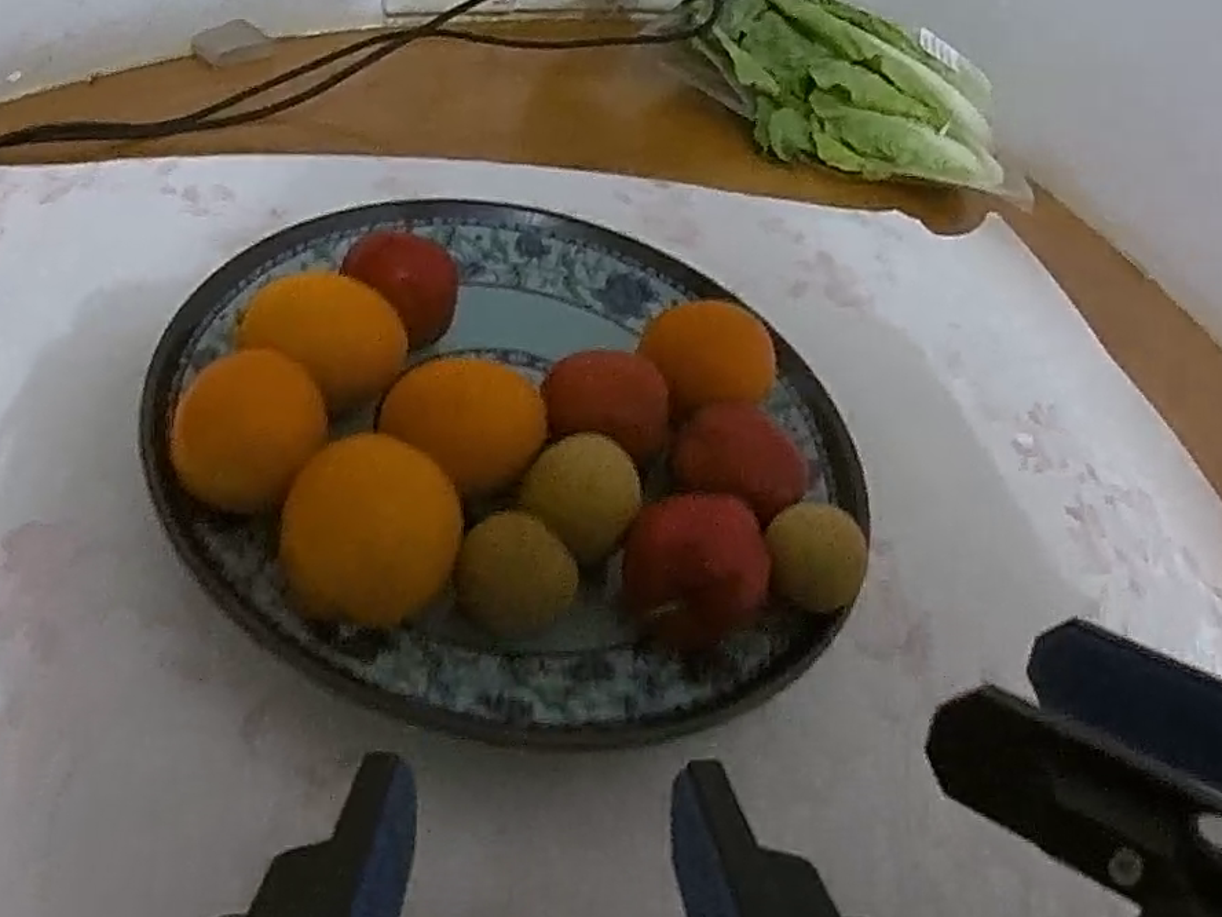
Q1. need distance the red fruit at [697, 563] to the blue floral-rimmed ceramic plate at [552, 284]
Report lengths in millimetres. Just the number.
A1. 122

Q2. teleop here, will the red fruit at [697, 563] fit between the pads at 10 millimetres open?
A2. no

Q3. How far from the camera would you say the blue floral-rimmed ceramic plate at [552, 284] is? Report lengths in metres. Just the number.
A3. 0.243

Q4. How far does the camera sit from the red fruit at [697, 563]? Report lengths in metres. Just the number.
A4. 0.157

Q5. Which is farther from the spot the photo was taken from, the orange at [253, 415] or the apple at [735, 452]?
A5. apple

